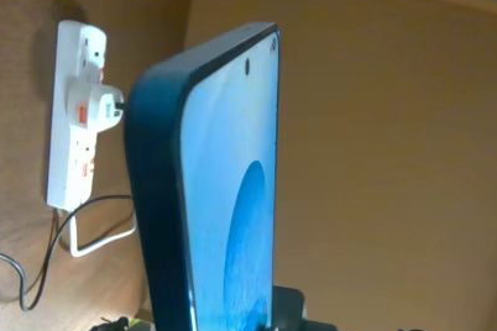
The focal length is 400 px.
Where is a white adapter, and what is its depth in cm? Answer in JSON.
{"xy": [85, 111], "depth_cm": 41.1}
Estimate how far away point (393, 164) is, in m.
0.81
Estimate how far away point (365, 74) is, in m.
0.77
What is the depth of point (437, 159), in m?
0.80
